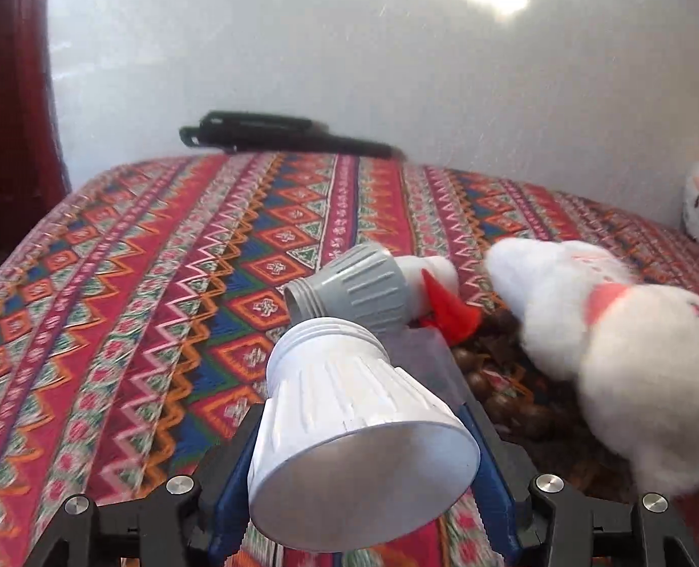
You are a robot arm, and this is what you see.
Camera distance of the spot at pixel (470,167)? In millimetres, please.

557 mm from the camera.

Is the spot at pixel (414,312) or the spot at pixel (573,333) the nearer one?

The closer one is the spot at pixel (573,333).

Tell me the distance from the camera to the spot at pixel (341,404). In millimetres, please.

It's roughly 76 mm from the lens.

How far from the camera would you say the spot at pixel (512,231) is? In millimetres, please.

Roughly 393 mm.

